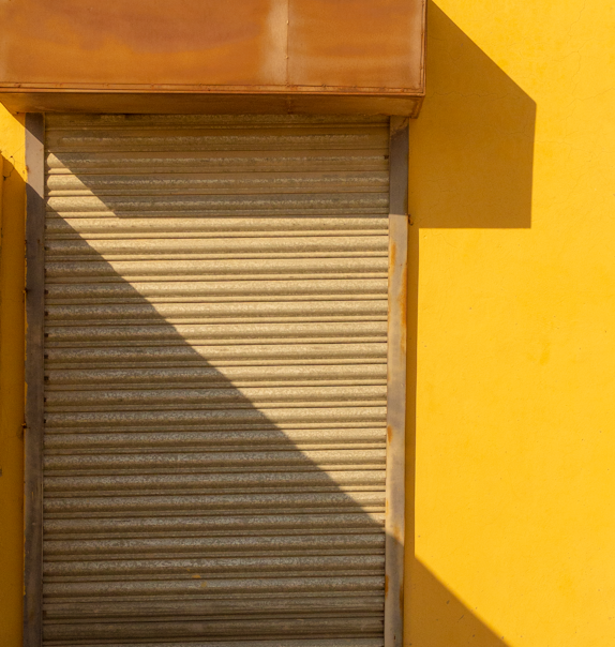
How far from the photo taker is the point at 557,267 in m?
5.13

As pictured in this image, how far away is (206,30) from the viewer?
4.72 meters

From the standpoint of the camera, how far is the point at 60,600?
5.14 metres

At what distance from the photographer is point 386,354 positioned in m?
5.12

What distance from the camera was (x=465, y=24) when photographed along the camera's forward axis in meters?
5.15

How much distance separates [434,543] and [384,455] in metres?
0.52

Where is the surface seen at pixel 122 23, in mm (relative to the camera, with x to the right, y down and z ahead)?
(-861, -1403, 4721)

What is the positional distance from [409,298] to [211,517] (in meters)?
1.52

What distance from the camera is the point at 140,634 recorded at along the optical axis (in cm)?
512

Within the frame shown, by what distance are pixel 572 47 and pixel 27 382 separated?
3.30 meters

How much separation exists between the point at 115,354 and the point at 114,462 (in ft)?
1.82

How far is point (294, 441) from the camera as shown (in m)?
5.12

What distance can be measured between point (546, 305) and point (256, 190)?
1609 millimetres

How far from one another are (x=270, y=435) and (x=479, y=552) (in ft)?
4.03

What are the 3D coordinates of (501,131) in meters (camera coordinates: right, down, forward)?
(1.01, -0.99, 5.14)

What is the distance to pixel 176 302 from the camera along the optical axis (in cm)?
515

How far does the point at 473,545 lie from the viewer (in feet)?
16.7

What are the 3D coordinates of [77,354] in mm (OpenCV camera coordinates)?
(-1172, 157, 5150)
